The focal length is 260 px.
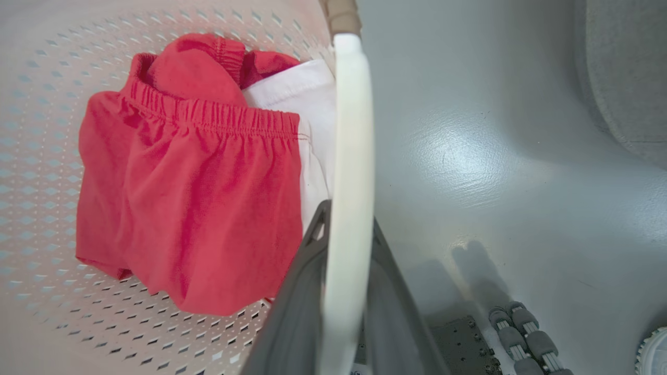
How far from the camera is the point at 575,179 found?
0.286m

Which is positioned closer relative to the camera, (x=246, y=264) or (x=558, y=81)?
(x=246, y=264)

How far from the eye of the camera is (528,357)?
0.218 meters

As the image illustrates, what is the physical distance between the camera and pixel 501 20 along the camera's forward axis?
27.6 cm

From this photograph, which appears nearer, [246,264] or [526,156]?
[246,264]

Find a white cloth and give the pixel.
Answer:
[312,104]

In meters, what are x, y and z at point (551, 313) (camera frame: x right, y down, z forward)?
(0.272, 0.160, 0.311)

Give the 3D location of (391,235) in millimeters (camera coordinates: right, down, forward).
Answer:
(78, 67, 350)

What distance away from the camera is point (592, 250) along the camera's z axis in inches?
11.43

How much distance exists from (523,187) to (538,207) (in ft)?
0.098

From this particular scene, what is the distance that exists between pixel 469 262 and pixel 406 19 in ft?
1.031

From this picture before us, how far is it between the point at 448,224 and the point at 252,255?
0.266 m

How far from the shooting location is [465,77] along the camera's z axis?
0.297m

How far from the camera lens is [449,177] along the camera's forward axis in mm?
322

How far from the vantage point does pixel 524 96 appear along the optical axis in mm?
285

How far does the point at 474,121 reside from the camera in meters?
0.304

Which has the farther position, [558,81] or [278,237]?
[558,81]

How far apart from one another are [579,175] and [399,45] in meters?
0.259
